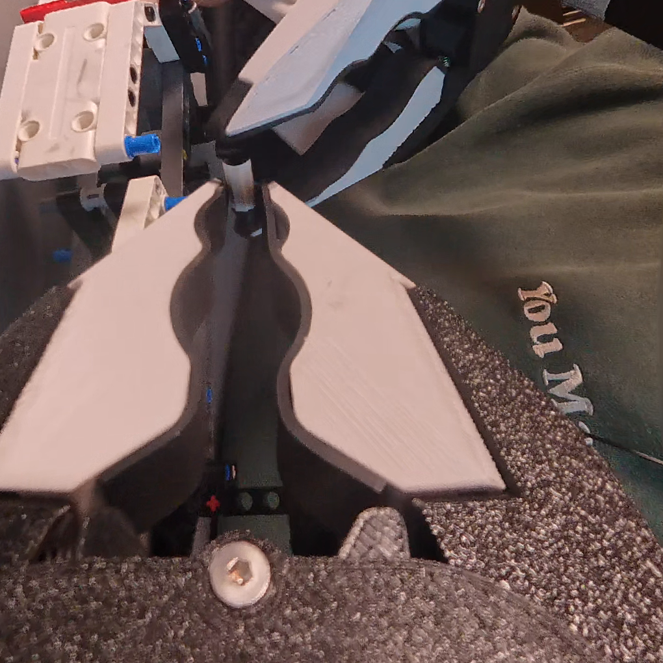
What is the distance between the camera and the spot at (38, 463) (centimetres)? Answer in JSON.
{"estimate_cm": 6.6}
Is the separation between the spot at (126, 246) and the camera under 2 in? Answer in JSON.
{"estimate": false}
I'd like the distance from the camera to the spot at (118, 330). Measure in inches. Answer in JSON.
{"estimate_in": 3.3}
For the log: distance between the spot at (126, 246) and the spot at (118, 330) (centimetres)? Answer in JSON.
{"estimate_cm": 2.4}
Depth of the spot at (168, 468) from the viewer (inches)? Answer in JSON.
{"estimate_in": 2.8}
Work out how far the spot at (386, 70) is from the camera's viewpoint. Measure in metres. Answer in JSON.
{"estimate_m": 0.176}
